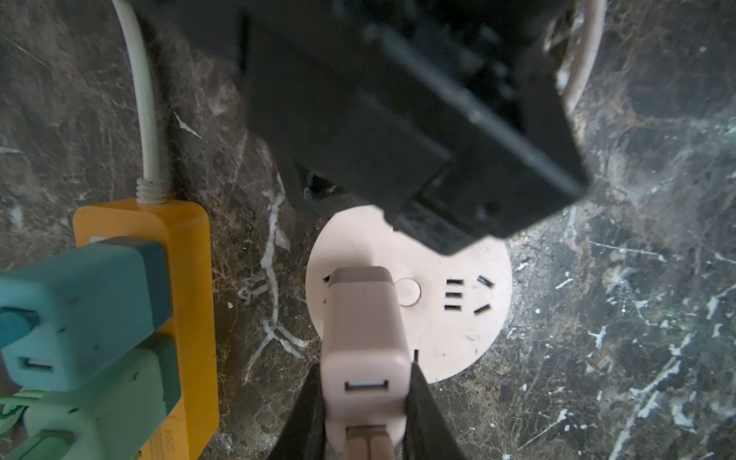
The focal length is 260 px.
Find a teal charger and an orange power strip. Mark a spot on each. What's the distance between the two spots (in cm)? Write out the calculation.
Teal charger: pixel (82, 304), depth ≈ 8.9 cm
Orange power strip: pixel (174, 222), depth ≈ 12.9 cm
Offset across the image ≈ 2.8 cm
Depth offset = 12.9 - 8.9 = 4.0 cm
Total distance = sqrt(offset across the image^2 + depth offset^2) = sqrt(2.8^2 + 4.0^2) = 4.9 cm
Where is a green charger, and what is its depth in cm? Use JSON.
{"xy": [96, 422], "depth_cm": 9.8}
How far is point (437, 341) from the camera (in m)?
0.130
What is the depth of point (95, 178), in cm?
15.2
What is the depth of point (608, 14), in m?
0.120
